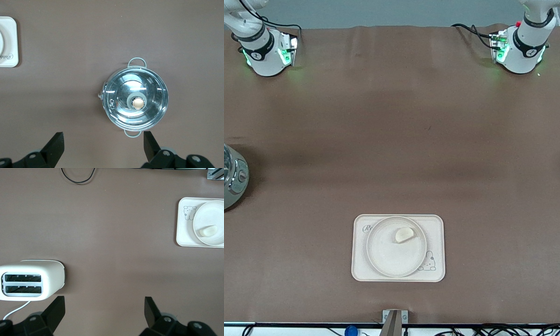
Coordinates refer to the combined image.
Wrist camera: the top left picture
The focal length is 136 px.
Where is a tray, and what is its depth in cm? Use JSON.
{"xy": [8, 42], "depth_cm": 59.3}
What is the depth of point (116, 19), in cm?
59.1
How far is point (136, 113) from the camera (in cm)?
56.4
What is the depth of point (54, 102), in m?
0.626
